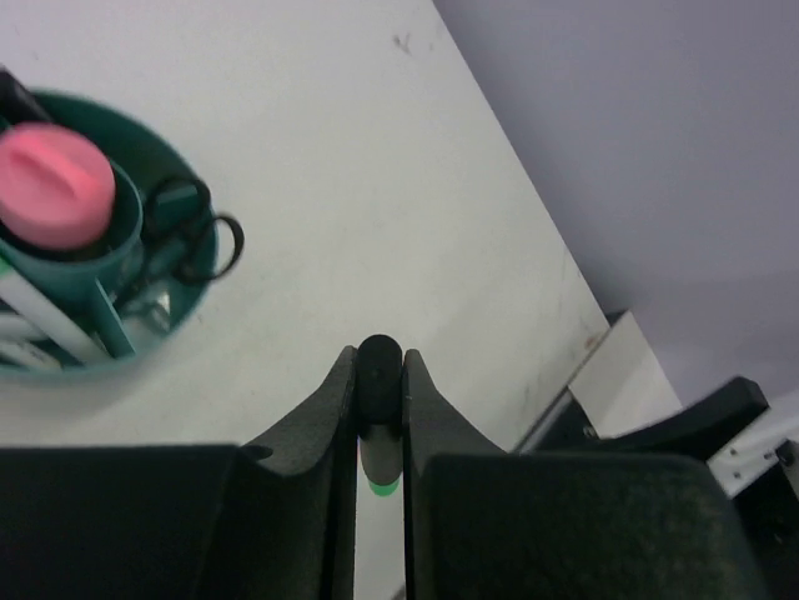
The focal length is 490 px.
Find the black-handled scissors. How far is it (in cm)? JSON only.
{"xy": [210, 233], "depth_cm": 27.8}
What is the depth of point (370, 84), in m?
0.517
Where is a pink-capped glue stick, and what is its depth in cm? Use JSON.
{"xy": [53, 185], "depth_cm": 18.5}
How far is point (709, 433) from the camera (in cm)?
24.1
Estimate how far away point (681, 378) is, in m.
0.680
